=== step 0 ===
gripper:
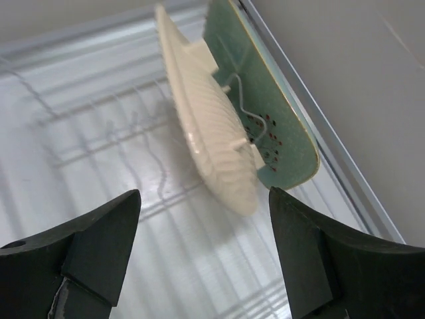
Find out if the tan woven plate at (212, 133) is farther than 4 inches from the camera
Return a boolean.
true
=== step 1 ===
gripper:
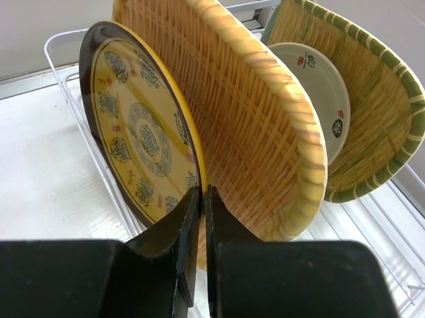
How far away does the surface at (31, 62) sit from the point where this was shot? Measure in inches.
~13.8 inches
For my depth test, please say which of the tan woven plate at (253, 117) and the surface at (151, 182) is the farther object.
the surface at (151, 182)
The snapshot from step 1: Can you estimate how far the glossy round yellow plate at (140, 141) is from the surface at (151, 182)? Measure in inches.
~1.3 inches
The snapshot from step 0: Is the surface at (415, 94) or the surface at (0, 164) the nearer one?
the surface at (415, 94)
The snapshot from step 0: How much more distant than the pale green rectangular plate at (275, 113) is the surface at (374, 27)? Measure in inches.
~2.1 inches
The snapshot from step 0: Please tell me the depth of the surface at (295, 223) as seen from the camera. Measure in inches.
~4.1 inches
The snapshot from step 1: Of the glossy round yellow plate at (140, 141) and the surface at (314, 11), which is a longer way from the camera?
the surface at (314, 11)
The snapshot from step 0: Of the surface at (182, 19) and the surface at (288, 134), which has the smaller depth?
the surface at (288, 134)
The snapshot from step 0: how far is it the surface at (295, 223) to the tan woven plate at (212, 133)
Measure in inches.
~5.0 inches
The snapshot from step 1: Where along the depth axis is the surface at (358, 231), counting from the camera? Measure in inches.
~13.7 inches
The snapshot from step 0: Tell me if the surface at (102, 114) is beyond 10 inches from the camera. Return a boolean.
true
